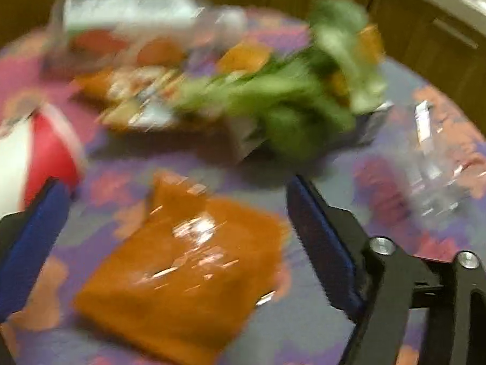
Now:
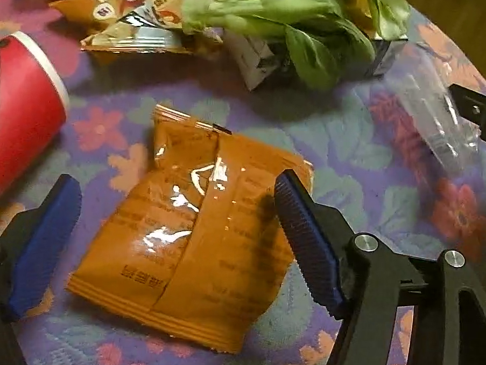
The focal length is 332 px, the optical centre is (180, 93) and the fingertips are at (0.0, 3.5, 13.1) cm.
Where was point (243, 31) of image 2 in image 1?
[234, 109]
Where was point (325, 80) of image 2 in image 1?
[308, 151]
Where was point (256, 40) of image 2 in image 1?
[245, 118]
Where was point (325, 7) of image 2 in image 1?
[305, 87]
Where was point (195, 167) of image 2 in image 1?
[184, 219]
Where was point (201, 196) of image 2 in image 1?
[188, 242]
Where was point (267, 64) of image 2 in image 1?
[255, 138]
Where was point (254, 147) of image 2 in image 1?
[239, 207]
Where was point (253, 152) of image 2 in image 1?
[236, 211]
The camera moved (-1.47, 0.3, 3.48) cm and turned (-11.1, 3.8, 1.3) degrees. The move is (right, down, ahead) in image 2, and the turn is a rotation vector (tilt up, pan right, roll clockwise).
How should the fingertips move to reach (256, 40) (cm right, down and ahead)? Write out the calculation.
Same point in image 1: (245, 118)
Lens distortion: small
With the camera's turn undone = (245, 118) rotated by (11.1, -3.8, -1.3) degrees = (222, 52)
Shift in x = 222 - 256 = -34 px
Pixels from centre = 222 - 180 = 42 px
Depth = (focal length × move right - pixels from centre × move ahead) / shift = (332 × (-1.47) - 42 × 3.48) / (-34) = (-488.04 - 146.16) / (-34) = -634.2 / (-34) = 18.7 cm
Right of the camera ≈ 4.4 cm
Down from the camera ≈ -3.1 cm
Offset = (right, down, depth) - fingertips = (4.4, -3.1, 18.7) - (0.0, 3.5, 13.1) = (4.4, -6.6, 5.6) cm
Between the fingers? no
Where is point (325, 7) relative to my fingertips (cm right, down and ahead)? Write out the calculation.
Same point in image 1: (305, 87)
Lens distortion: too large to triangulate
Depth ≈ 15.9 cm
Right of the camera ≈ 7.7 cm
Down from the camera ≈ -4.5 cm
Offset = (right, down, depth) - fingertips = (7.7, -4.5, 15.9) - (0.0, 3.5, 13.1) = (7.7, -8.0, 2.8) cm
Between the fingers? no
